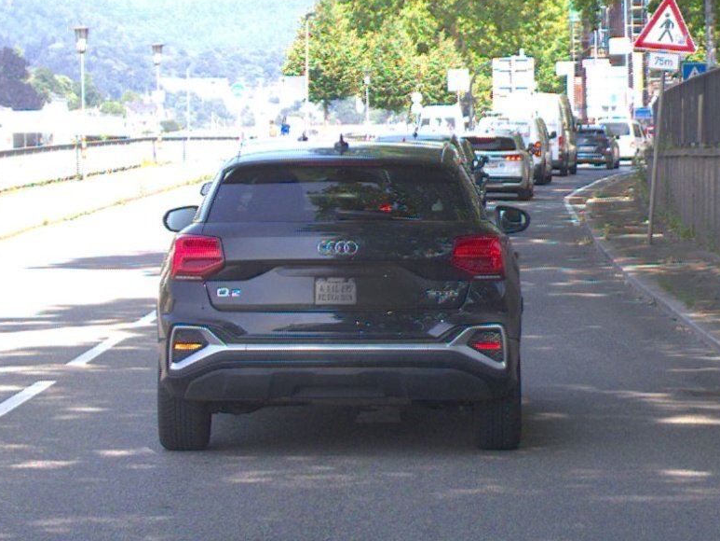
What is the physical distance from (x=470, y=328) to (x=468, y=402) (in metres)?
0.35

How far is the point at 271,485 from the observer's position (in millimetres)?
14237

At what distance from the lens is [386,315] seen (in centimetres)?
1491

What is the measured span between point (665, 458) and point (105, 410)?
4040mm

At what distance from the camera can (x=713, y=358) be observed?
2242 centimetres

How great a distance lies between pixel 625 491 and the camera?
13.8 meters

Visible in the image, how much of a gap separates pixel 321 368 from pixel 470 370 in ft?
2.28

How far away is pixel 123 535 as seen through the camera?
1234 centimetres

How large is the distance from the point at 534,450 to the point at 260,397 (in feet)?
4.52

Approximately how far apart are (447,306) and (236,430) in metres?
1.49

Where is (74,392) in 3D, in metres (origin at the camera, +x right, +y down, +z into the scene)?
(-1.73, 0.73, 19.46)

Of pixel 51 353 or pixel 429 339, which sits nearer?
pixel 429 339

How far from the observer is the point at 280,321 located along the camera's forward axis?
48.6 ft

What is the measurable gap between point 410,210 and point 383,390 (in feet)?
2.77

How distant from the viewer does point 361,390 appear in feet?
48.8

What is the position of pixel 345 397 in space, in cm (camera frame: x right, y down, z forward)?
(-7, 59, 1501)

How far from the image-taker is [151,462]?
50.0 feet

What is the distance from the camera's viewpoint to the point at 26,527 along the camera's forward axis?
1264cm

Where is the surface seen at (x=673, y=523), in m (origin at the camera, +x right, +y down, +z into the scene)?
(1.25, 1.00, 12.68)
